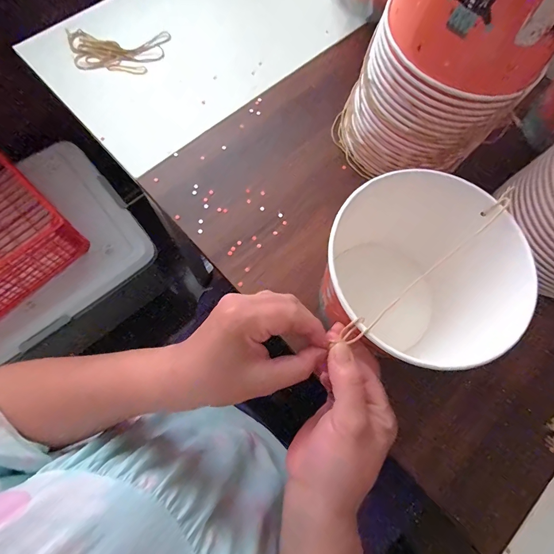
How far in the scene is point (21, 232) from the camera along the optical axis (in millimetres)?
825

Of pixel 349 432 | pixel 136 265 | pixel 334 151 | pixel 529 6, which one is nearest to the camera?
pixel 349 432

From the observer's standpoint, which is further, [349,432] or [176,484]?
[176,484]

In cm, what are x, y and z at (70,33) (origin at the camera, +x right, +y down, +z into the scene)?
(-29.6, -34.8, 47.4)

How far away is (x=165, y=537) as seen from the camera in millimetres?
218

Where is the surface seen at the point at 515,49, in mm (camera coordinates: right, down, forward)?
(190, -182, 264)

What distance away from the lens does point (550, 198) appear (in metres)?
0.326

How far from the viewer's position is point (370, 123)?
393mm

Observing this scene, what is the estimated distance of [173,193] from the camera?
412 mm

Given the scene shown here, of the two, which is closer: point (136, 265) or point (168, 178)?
point (168, 178)

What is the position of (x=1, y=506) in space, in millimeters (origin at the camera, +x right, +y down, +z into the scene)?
(-156, 131, 188)

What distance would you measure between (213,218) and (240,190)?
4.9 cm

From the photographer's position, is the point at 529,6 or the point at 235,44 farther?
the point at 235,44

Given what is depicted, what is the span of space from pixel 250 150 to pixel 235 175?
43 mm

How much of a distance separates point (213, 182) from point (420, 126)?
247 millimetres

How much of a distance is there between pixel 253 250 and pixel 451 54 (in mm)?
262

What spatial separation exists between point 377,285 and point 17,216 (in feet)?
2.927

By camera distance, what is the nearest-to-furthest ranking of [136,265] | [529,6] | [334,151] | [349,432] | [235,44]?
[349,432]
[529,6]
[334,151]
[235,44]
[136,265]

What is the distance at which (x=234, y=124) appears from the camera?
0.450 meters

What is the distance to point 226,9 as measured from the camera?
1.824ft

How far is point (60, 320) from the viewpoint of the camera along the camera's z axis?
751 millimetres

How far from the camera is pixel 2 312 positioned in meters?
0.742

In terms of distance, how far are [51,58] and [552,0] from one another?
0.554 meters
